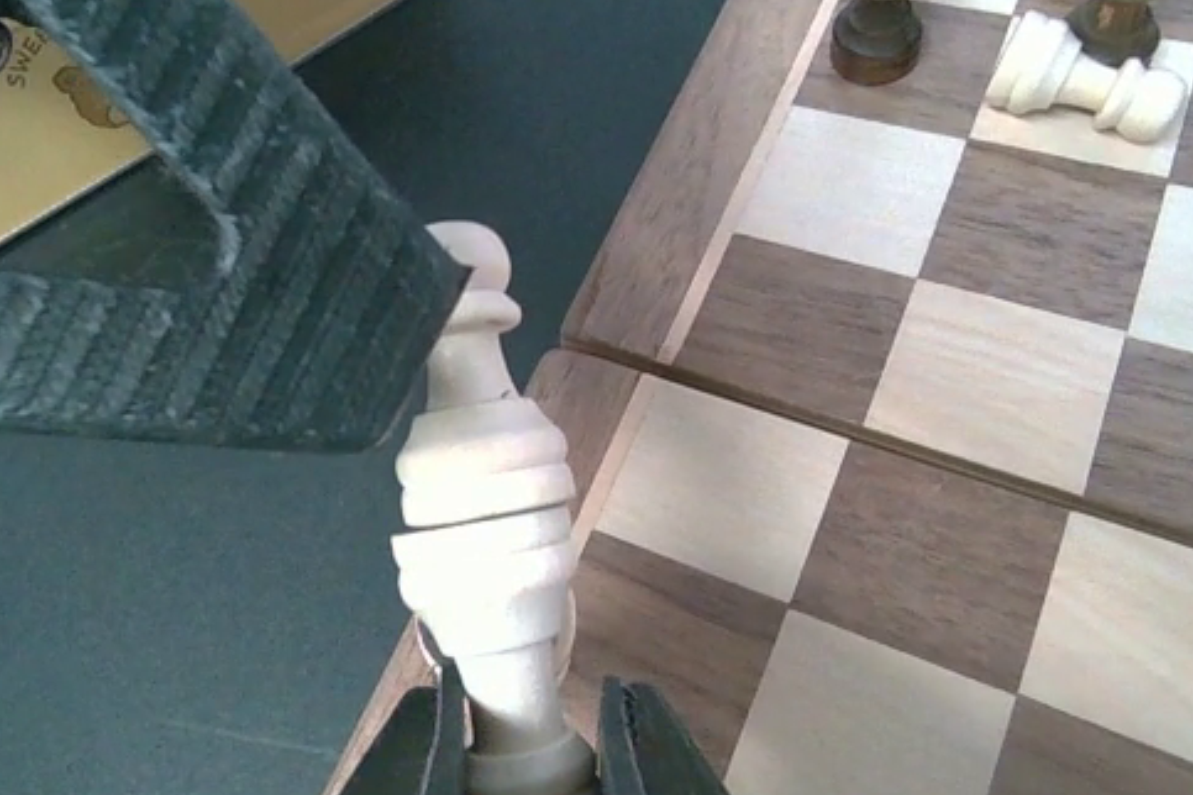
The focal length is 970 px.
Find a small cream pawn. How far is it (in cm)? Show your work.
Location: (1134, 99)
Opposite edges: (1002, 55), (1180, 115)
Apparent size = √((1180 - 1002)² + (115 - 55)²) = 188 px
Real size ≈ 2.9 cm
Distance = focal length × real size / apparent size = 970 × 2.9 / 188 = 15.0 cm
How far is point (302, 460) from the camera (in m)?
0.20
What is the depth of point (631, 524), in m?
0.15
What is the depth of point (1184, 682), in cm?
12.2
